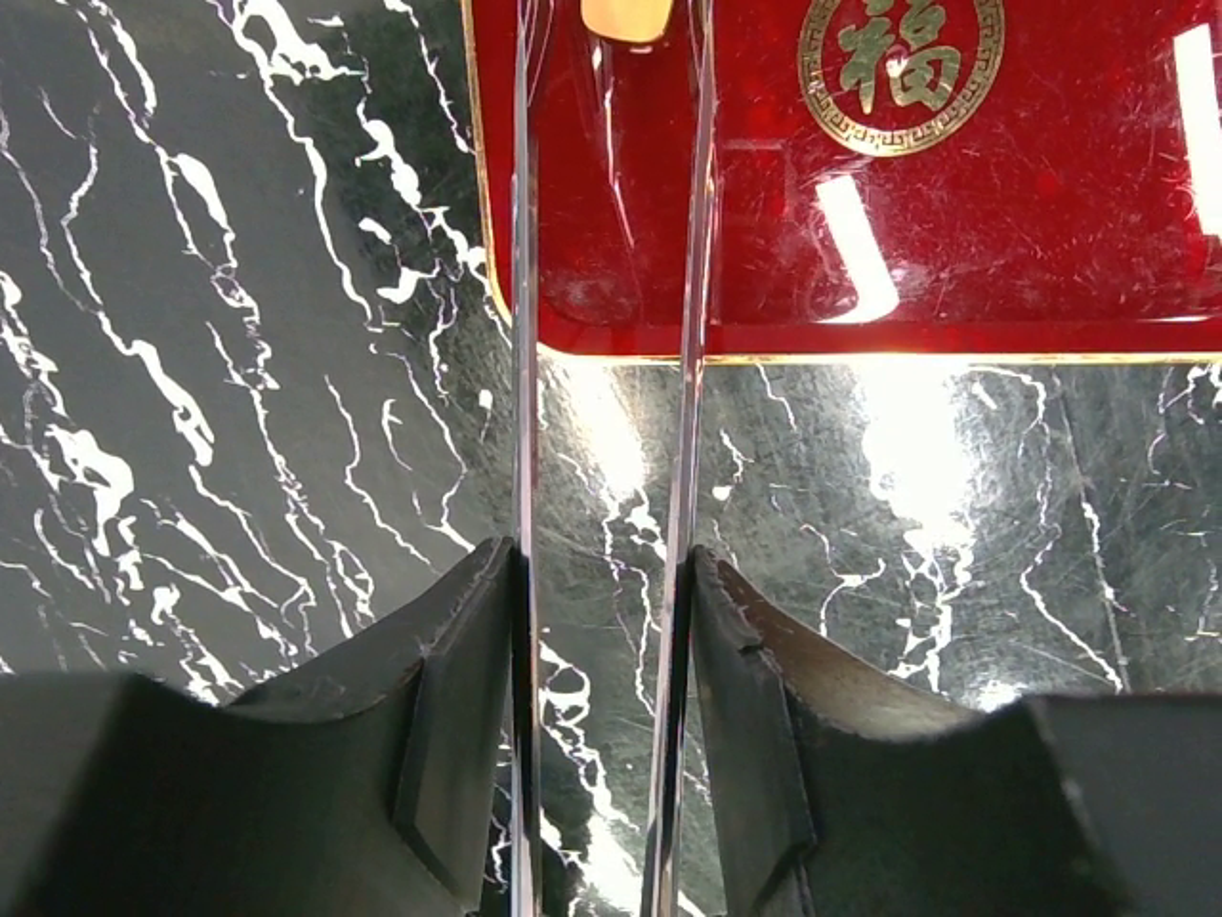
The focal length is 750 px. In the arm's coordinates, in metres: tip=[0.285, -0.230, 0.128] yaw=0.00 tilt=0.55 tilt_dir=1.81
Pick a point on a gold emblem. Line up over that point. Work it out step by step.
Gold emblem: at (902, 50)
Spot straight below the gripper: (656, 412)
Gap right in the image ≈ 0.066 m
Gap up in the image ≈ 0.111 m
Image right, in the arm's axes = (cos(yaw), sin(yaw)) = (cos(0.00), sin(0.00)) = (1.000, 0.000)
Image up, in the arm's axes = (-sin(yaw), cos(yaw)) = (0.000, 1.000)
Move = gap right × image right + gap up × image up = 0.066 × (1.000, 0.000) + 0.111 × (0.000, 1.000) = (0.066, 0.111) m
Target = tip + move = (0.285, -0.230) + (0.066, 0.111) = (0.351, -0.119) m
Distance to move = √(0.066² + 0.111²) = 0.129 m
Lined up before the move (within 0.02 m)? 0.129 ≥ 0.02, so no
